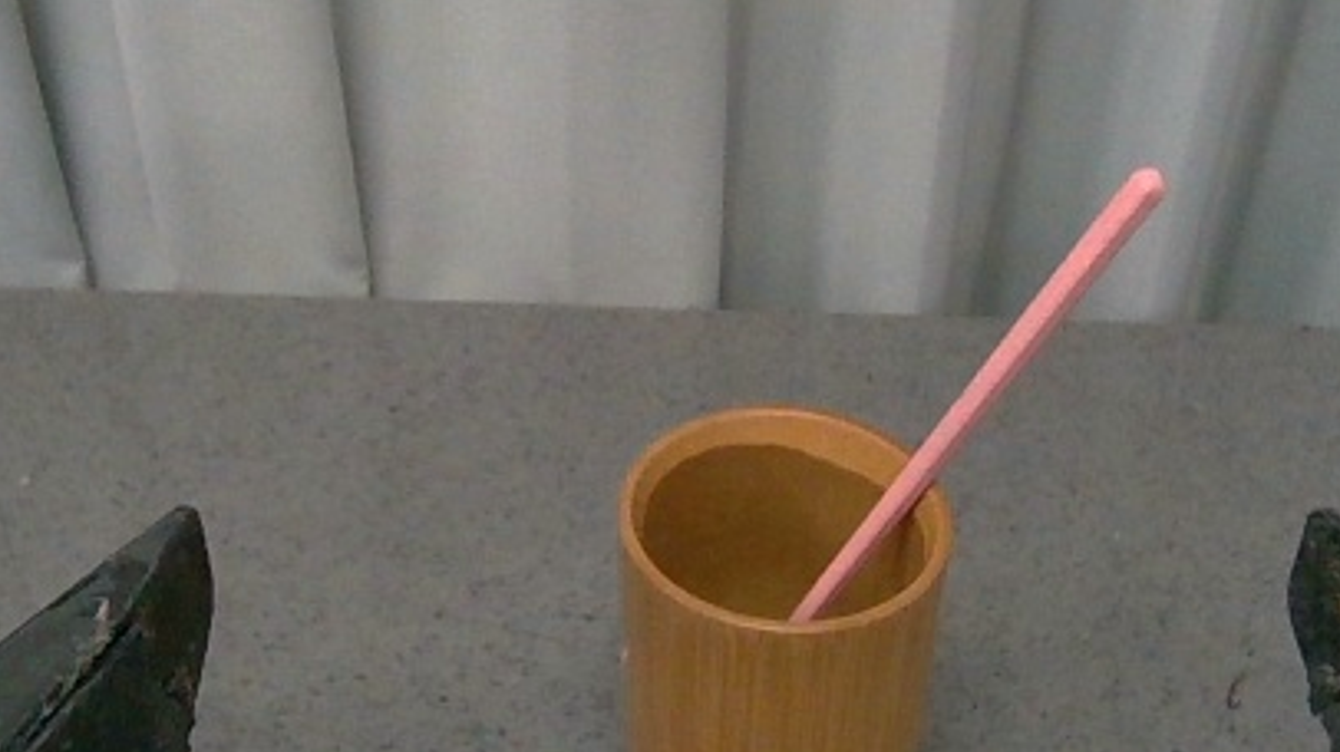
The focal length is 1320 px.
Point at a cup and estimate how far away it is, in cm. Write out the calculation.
Position in the image: (773, 730)
Opposite edges: (625, 681), (929, 681)
Size in the image = 929 − 625 = 304 px
Physical size ≈ 7.6 cm
Distance from the camera = focal length × physical size / size in the image = 1320 × 7.6 / 304 = 33.0 cm
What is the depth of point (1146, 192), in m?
0.298
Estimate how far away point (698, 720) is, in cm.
31.7
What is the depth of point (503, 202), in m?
0.628
